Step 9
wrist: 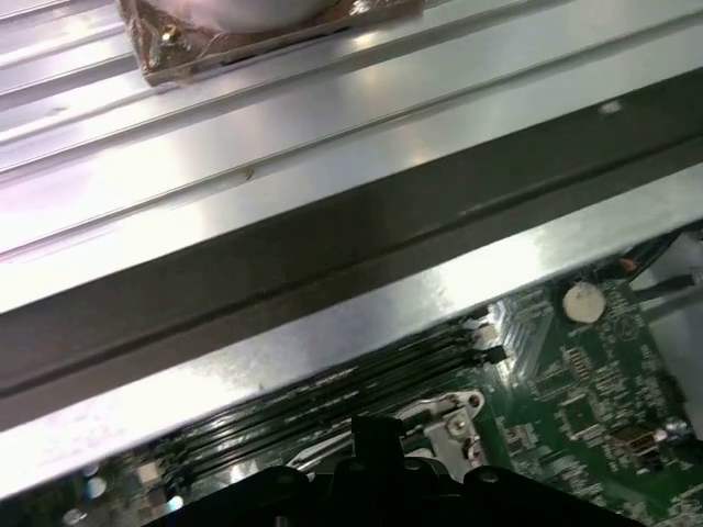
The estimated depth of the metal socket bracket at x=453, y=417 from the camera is 19.3 centimetres.
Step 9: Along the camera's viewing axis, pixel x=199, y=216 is 21.4 centimetres out.
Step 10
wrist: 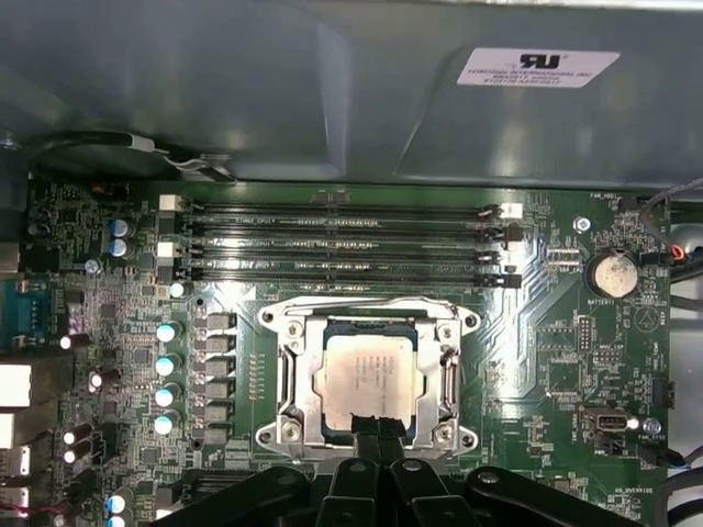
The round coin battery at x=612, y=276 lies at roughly 20.0 centimetres from the camera.
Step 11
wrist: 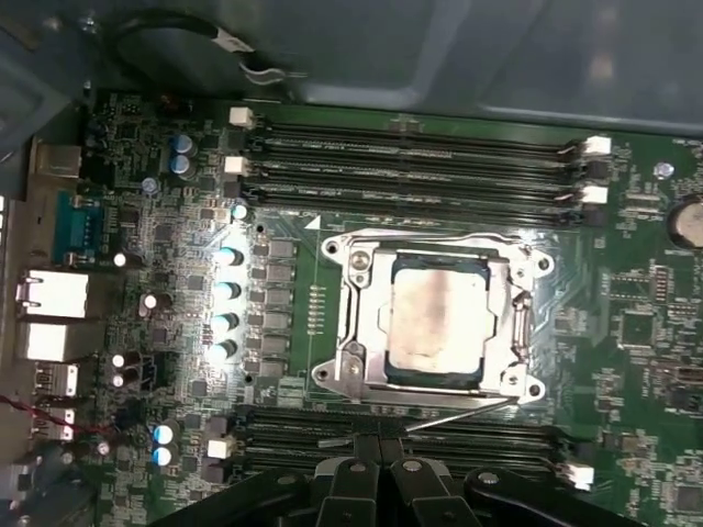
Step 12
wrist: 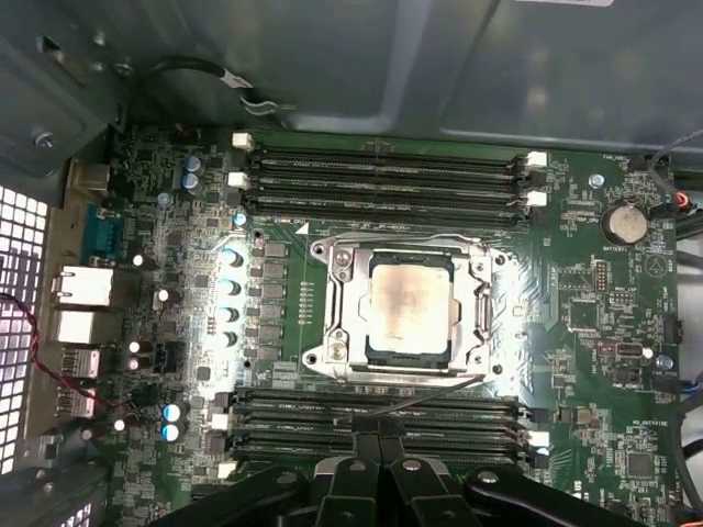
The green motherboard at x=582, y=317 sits 22.7 centimetres from the camera.
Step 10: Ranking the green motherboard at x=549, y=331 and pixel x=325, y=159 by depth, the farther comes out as the green motherboard at x=549, y=331.
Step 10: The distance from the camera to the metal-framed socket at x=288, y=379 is 19.9 centimetres.
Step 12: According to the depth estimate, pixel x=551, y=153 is 23.6 centimetres from the camera.
